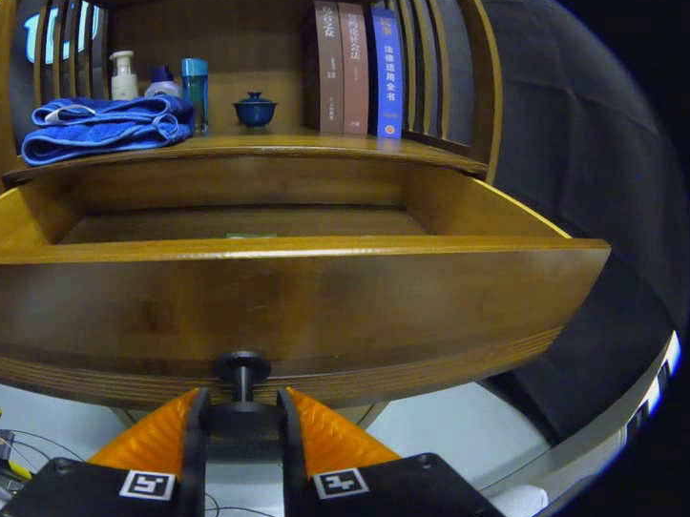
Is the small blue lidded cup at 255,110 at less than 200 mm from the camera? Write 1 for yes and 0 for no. 0
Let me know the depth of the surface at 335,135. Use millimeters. approximately 374 mm
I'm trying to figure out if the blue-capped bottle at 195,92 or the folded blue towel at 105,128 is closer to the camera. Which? the folded blue towel
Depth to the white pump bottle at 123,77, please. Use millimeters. approximately 308 mm
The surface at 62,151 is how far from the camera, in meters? approximately 0.19 m
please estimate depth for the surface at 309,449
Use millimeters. approximately 85 mm
